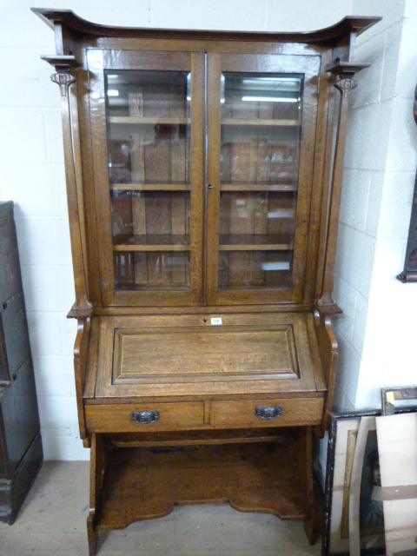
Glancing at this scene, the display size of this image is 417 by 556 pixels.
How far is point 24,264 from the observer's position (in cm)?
176

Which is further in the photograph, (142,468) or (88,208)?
(142,468)

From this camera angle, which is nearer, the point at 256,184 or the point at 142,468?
the point at 256,184

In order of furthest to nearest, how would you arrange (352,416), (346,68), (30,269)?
(30,269) → (352,416) → (346,68)

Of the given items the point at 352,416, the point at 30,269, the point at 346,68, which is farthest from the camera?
the point at 30,269

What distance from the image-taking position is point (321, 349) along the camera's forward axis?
1.46 meters

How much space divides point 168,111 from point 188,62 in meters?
0.18

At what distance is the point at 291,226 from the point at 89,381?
35.7 inches

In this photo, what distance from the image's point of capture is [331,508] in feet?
4.86

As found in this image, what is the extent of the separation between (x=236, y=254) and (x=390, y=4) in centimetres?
93

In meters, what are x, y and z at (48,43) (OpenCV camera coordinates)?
(-0.62, -0.91, 1.56)

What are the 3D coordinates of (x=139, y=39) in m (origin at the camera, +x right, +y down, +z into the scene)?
(-0.22, -0.76, 1.28)

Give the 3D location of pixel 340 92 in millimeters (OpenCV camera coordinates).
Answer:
(415, -581, 1265)

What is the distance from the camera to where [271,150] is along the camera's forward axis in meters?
1.49

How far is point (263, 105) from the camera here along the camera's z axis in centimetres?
145

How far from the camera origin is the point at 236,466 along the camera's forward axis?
5.99 feet

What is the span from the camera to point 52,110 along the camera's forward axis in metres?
1.61

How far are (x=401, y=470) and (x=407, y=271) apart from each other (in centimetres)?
66

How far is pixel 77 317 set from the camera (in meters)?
1.38

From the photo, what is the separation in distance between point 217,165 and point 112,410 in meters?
0.92

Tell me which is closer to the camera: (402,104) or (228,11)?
(402,104)

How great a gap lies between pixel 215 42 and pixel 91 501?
1.69 m

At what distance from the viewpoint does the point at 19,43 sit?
1.56 meters
